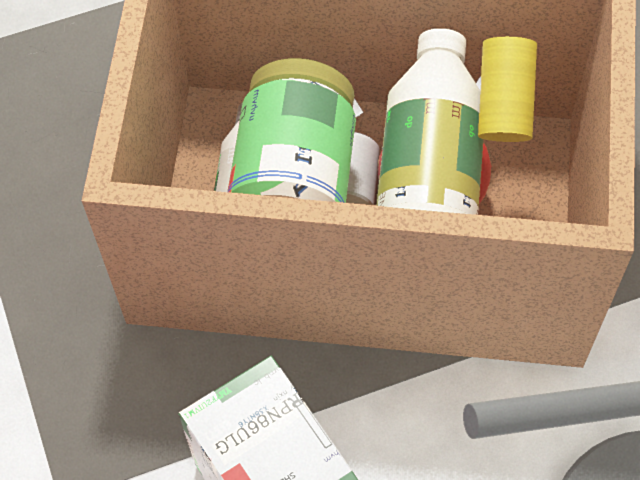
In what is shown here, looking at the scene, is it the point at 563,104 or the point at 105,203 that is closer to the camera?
the point at 105,203

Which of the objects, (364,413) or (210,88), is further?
(210,88)

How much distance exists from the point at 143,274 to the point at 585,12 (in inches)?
12.56

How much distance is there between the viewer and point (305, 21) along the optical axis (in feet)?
2.898

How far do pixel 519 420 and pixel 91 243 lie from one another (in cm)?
46.5

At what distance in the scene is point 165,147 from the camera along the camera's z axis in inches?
35.37

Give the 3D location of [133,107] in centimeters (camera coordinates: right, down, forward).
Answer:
(-10.9, -7.7, 78.6)

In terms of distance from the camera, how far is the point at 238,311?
2.791ft

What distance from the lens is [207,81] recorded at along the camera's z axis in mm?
961

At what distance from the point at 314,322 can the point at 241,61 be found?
200mm

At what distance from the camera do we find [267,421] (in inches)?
29.67

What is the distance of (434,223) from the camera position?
72.8cm

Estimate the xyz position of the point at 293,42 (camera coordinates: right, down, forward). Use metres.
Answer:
(-0.018, -0.133, 0.906)

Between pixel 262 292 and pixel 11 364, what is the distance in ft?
0.602

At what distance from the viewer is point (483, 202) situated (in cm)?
92.3

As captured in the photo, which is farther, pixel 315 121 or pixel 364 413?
pixel 364 413

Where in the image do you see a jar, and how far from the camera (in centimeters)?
(295, 133), 78.7 centimeters

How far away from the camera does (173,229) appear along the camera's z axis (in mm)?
757
